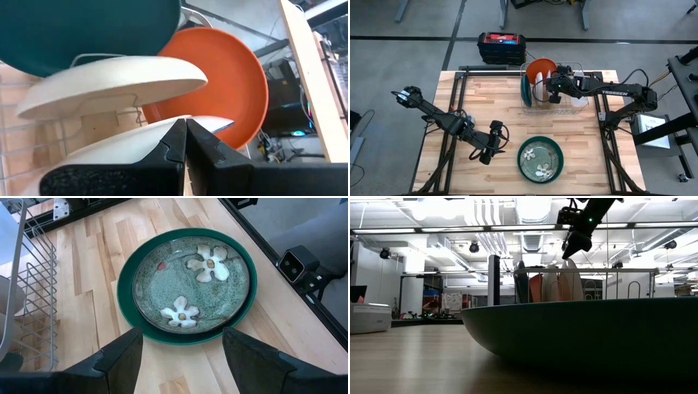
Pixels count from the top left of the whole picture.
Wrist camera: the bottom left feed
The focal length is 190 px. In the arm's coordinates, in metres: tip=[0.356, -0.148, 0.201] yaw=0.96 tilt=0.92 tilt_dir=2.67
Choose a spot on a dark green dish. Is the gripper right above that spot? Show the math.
Dark green dish: at (127, 305)
Going straight down, the gripper lands at: (197, 384)
Offset right in the image ~ -0.111 m
Offset up in the image ~ 0.126 m
Image right, in the arm's axes = (cos(yaw), sin(yaw)) = (cos(0.96), sin(0.96)) = (0.574, 0.819)
Image up, in the arm's axes = (-sin(yaw), cos(yaw)) = (-0.819, 0.574)
Move = offset right * image right + offset up * image up = -0.111 * (0.574, 0.819) + 0.126 * (-0.819, 0.574) = (-0.167, -0.019) m
Goal = tip + move = (0.356, -0.148) + (-0.167, -0.019) = (0.189, -0.167) m
Distance to move = sqrt((-0.167)**2 + (-0.019)**2) = 0.168 m
Lined up (within 0.02 m)? 0.168 >= 0.02, so no
